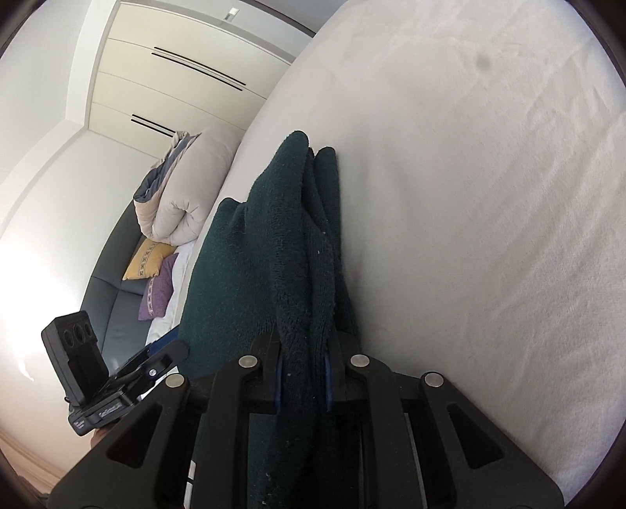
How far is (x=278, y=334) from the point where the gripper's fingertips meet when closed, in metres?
0.035

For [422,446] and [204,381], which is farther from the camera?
[204,381]

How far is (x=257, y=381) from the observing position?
0.072m

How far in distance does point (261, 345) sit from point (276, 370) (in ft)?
0.053

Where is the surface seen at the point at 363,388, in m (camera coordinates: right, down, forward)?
(0.020, 0.042, 0.067)

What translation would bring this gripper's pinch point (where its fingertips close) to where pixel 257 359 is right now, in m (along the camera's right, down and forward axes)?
(-0.016, 0.000, -0.051)

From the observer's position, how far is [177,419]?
0.049 m

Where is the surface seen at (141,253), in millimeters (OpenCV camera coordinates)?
(-1041, -20, 1338)

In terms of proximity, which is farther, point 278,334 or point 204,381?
point 278,334

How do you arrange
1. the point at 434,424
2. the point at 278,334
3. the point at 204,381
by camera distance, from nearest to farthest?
the point at 434,424
the point at 204,381
the point at 278,334

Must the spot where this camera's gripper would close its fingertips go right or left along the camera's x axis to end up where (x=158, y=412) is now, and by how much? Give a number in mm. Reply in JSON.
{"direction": "left", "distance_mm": 44}

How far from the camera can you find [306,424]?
0.080 m

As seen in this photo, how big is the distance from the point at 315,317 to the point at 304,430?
0.049m

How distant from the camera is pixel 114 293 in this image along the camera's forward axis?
1.314 meters

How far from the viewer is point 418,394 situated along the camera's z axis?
0.062 m

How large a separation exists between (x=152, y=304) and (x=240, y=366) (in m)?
1.358

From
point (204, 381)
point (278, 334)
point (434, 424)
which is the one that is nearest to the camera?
point (434, 424)

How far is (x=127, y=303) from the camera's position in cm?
130.8

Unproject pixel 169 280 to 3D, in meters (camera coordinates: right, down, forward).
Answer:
(-0.730, 0.134, 1.206)

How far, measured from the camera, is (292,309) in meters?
0.100

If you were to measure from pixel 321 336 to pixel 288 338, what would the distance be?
0.043 feet

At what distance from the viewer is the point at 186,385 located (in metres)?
0.064

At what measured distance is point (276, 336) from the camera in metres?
0.096

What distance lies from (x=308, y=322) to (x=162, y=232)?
132.4cm
